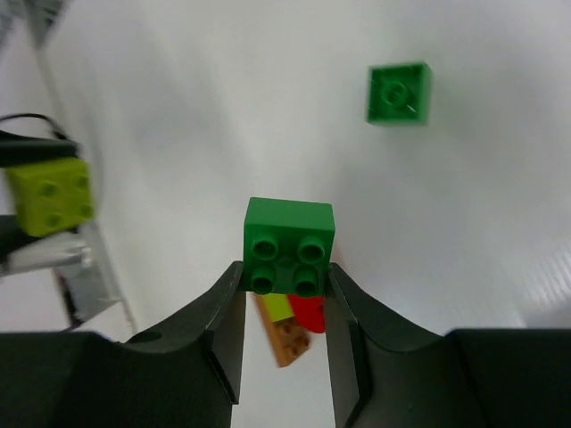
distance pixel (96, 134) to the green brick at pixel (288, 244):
369 millimetres.
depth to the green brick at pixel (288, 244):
124 millimetres.
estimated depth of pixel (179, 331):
77 millimetres.
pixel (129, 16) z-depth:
351 millimetres.
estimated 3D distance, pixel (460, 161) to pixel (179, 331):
185 millimetres.
